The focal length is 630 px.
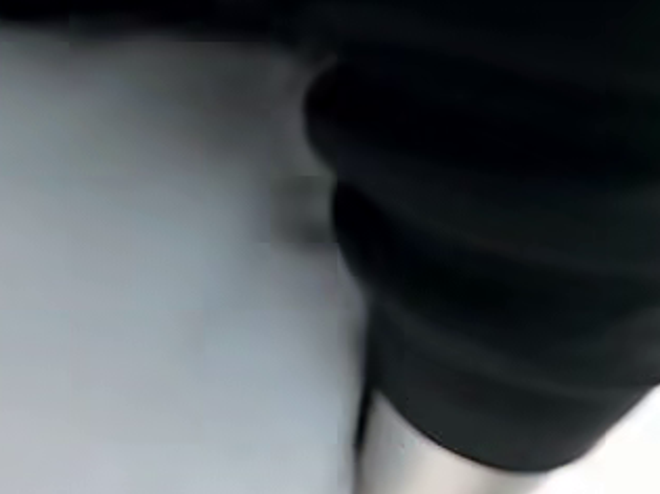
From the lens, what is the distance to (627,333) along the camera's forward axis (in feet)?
0.314

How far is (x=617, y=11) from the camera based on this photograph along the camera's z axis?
0.077 metres

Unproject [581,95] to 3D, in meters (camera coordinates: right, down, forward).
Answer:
(0.028, -0.017, 0.079)

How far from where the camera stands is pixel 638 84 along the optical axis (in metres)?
0.073

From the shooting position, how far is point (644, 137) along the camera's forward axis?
76 millimetres

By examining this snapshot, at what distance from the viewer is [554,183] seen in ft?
0.266

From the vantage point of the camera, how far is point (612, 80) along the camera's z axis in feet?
0.256

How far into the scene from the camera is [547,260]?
0.087 metres

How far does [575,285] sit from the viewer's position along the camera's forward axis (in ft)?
0.301

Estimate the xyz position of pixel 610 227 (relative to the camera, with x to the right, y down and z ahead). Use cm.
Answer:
(3.3, -0.2, 8.3)

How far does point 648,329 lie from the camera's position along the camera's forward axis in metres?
0.096

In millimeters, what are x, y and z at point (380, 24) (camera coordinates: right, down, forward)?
(6, -27, 81)
